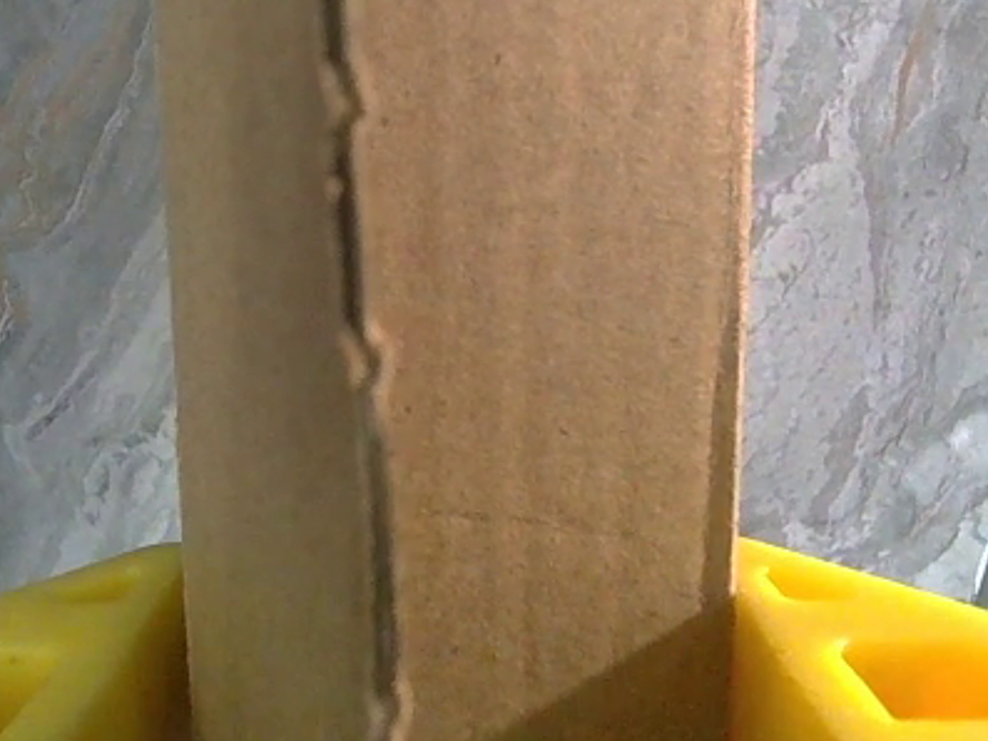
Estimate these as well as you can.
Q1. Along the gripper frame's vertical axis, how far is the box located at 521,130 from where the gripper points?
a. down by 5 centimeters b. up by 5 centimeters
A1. b

